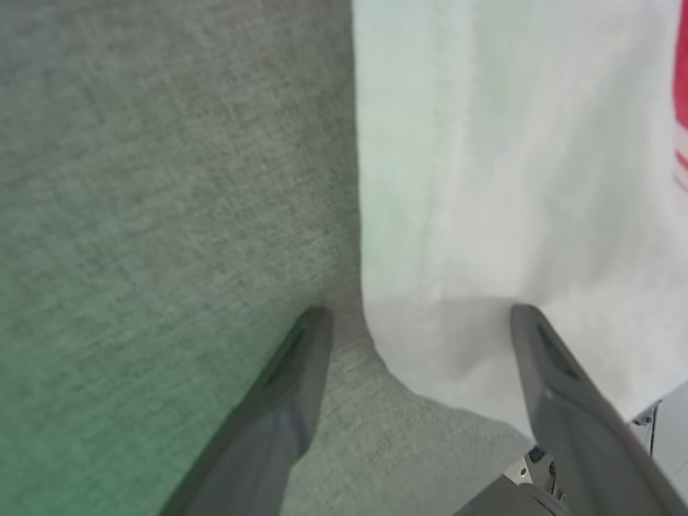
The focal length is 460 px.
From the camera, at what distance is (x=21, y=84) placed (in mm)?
65

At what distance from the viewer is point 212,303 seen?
0.08 metres

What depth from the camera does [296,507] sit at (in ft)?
0.36

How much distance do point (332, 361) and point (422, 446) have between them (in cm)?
4.2

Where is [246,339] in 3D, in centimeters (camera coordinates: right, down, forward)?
(-1.7, 1.5, 8.8)

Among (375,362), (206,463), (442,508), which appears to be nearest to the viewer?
(206,463)

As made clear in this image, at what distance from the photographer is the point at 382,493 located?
12.0 centimetres

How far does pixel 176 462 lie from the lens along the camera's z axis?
92 millimetres

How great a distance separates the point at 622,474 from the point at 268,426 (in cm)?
5.2

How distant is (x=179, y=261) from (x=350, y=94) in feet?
0.13

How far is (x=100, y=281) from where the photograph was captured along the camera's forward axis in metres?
0.08

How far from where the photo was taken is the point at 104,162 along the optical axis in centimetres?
7.1

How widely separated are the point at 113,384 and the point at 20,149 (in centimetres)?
3.9

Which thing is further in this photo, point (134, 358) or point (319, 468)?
point (319, 468)

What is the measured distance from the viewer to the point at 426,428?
4.63 inches

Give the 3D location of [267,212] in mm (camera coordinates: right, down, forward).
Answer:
(-13, -8, 81)

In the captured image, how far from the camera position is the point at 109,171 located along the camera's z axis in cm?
7.1

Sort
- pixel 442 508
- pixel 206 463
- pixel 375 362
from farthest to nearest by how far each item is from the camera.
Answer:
1. pixel 442 508
2. pixel 375 362
3. pixel 206 463

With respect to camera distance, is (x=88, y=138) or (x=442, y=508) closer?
(x=88, y=138)

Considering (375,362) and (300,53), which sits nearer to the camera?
(300,53)

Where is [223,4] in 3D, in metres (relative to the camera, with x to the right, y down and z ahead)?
(-0.017, -0.037, 0.069)

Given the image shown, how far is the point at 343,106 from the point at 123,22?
33 millimetres
